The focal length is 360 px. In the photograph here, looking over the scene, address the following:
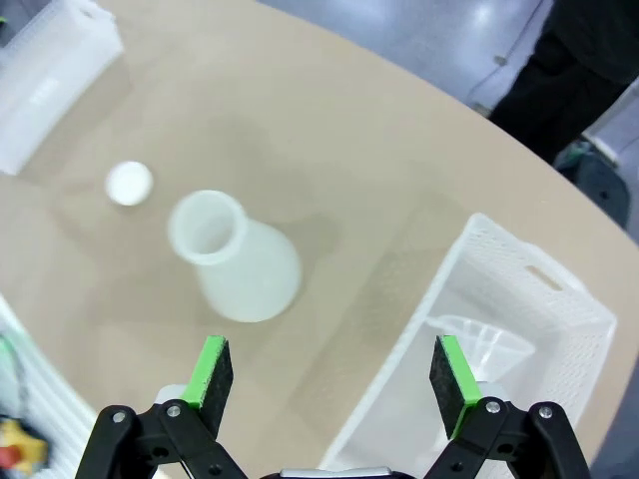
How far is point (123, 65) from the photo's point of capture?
0.441 m

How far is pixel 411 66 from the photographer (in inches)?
60.24

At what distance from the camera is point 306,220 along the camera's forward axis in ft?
1.286

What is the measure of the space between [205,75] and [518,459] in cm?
50.5

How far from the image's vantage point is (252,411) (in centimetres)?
34.3

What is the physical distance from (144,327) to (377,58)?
0.453m

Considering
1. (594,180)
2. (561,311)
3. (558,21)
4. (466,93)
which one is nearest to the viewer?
(561,311)

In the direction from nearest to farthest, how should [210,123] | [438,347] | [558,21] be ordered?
1. [438,347]
2. [210,123]
3. [558,21]

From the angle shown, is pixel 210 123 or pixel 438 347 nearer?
pixel 438 347

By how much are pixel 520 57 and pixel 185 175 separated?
192.5cm

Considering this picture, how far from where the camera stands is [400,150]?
16.39 inches

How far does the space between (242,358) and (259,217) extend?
15.3 cm

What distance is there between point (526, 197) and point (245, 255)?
36.4cm

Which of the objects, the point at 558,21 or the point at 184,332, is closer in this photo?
the point at 184,332

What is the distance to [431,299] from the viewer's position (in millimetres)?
306

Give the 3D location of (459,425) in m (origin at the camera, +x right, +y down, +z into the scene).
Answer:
(0.043, 0.057, 0.098)

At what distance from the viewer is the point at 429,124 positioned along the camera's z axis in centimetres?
42.8

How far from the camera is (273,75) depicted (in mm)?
436

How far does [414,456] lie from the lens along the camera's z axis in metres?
0.331

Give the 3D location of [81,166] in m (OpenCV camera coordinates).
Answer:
(-0.322, -0.104, 0.403)

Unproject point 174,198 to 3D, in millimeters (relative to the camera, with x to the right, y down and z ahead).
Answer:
(-171, -53, 394)

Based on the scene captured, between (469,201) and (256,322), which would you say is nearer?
(256,322)

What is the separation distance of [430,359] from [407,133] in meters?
0.267
